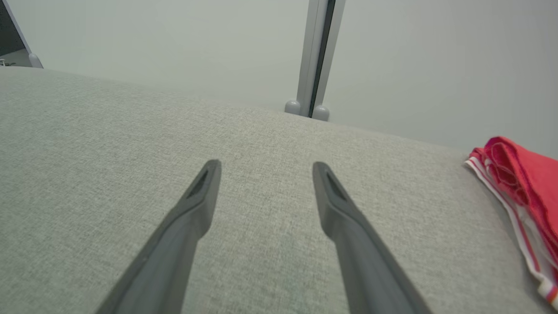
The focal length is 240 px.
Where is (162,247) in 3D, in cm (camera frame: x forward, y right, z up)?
(6.3, -3.3, -2.5)

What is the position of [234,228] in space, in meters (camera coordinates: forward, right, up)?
(0.149, -0.029, -0.046)

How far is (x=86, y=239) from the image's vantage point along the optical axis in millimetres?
132

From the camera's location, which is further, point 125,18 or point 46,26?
point 46,26

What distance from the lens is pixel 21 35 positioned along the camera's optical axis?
710 millimetres

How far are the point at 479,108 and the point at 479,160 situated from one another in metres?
0.316

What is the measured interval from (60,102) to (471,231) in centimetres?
43.7

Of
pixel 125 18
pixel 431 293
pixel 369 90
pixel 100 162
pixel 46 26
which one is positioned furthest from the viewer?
pixel 46 26

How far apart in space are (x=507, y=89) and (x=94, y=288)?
0.635m

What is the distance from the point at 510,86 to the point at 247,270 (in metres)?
0.565

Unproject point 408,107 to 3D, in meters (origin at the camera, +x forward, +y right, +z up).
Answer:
(0.500, 0.276, 0.107)

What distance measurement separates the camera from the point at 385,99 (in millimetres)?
505

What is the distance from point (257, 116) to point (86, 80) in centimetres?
28.7

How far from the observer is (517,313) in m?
0.126

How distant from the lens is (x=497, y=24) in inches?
14.73

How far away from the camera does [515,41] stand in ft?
1.246

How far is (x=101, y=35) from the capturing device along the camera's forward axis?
61.8 cm

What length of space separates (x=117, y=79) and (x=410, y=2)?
0.800m

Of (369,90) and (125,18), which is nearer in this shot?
(369,90)

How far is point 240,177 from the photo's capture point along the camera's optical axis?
0.185 metres

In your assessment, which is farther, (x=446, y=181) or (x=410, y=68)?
(x=410, y=68)

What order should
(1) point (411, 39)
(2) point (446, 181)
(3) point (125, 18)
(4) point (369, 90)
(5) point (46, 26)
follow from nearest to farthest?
(2) point (446, 181)
(1) point (411, 39)
(4) point (369, 90)
(3) point (125, 18)
(5) point (46, 26)

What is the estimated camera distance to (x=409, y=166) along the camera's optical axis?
0.732ft
